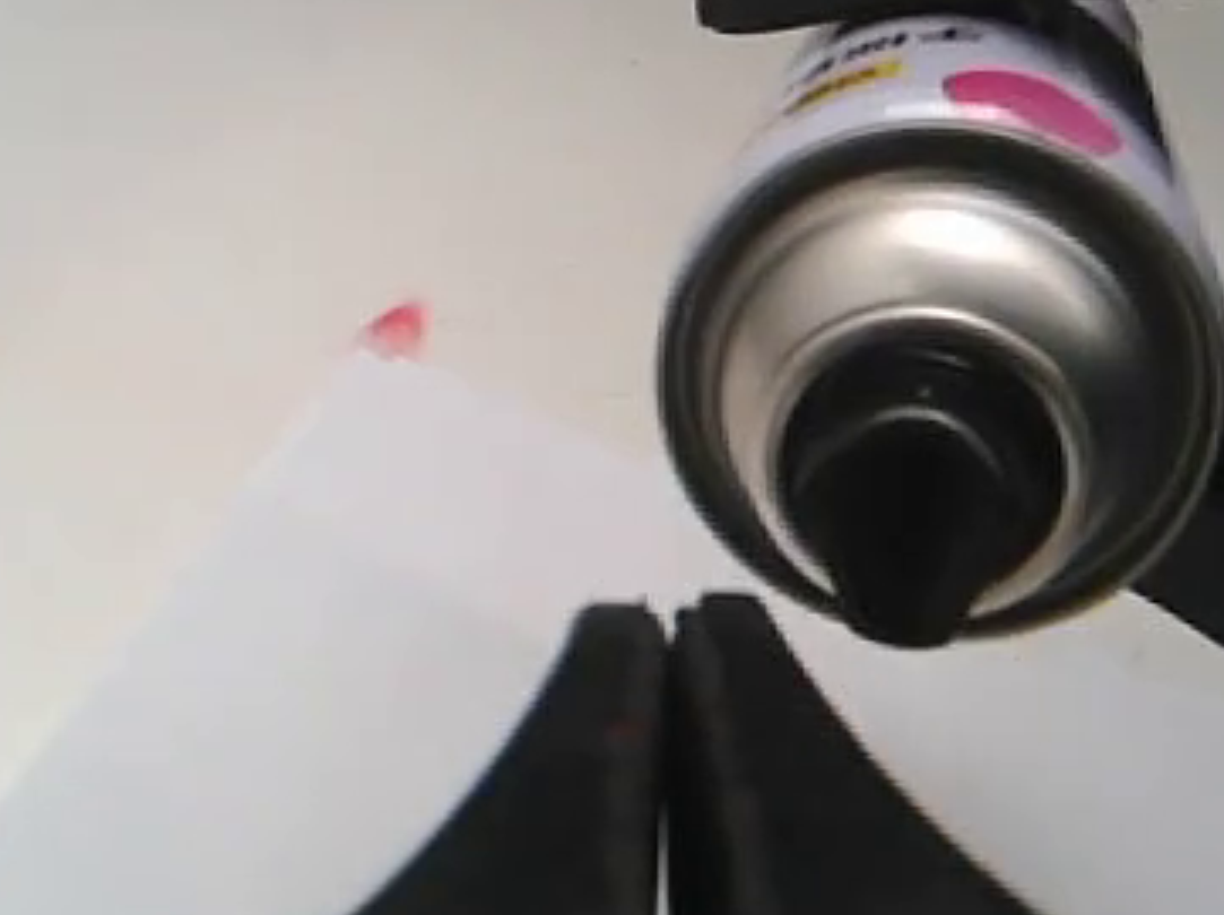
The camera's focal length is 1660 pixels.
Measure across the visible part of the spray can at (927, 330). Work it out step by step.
True span ≈ 5.7 cm
Edge pixels: (663, 367), (1217, 291)
Span in pixels = √((1217 - 663)² + (367 - 291)²) = 559 px
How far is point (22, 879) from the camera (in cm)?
26.9
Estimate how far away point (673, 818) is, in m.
0.099
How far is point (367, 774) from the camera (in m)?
0.301
